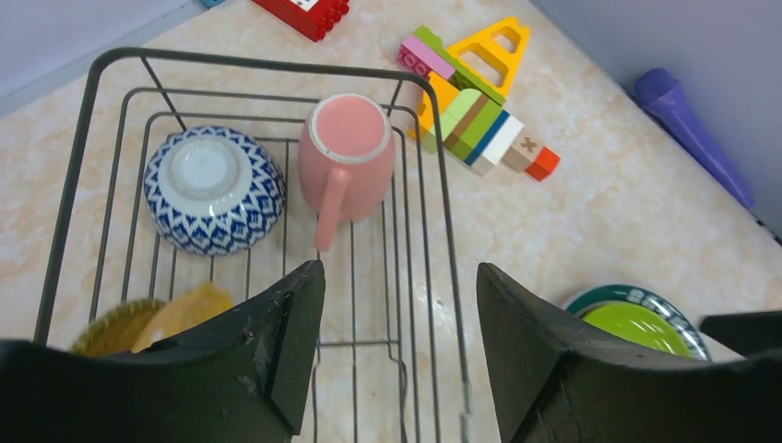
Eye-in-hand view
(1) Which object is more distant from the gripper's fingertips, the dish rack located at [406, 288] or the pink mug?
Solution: the dish rack
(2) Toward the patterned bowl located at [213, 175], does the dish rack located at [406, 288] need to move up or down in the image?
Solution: up
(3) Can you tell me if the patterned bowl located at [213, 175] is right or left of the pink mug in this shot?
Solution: left
